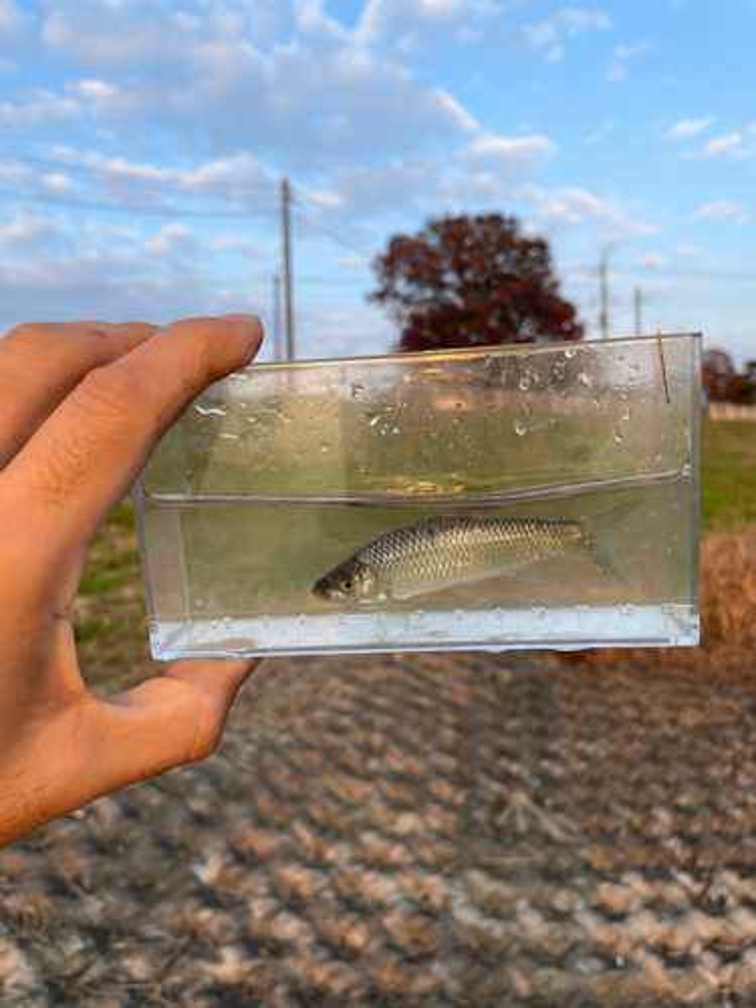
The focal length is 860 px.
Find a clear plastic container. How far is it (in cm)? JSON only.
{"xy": [446, 460], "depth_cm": 21.5}
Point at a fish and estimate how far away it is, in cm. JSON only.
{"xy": [468, 553], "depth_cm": 21.7}
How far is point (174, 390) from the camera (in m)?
0.177
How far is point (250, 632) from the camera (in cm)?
21.9
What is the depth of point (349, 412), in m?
0.217
